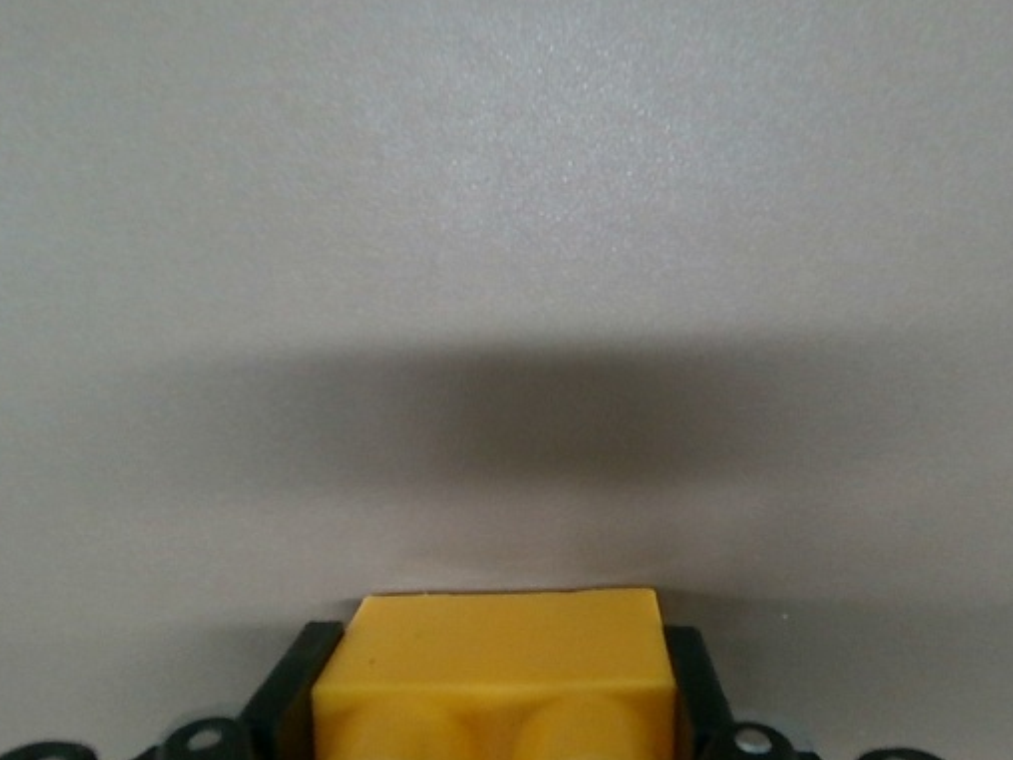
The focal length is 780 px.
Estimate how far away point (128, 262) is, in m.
0.151
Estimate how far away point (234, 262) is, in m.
0.150
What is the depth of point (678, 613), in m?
0.160
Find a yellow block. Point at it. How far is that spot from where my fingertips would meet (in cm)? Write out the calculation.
Where the fingertips would meet: at (502, 660), depth ≈ 16.4 cm
Yellow block: at (479, 717), depth ≈ 12.8 cm
Ahead = object depth - fingertip depth = 12.8 - 16.4 = -3.6 cm
Right of the fingertips ≈ -0.1 cm
Down from the fingertips ≈ -0.4 cm
Straight-line distance = √(ahead² + right² + down²) = √((-3.6)² + (-0.1)² + (-0.4)²) = 3.6 cm
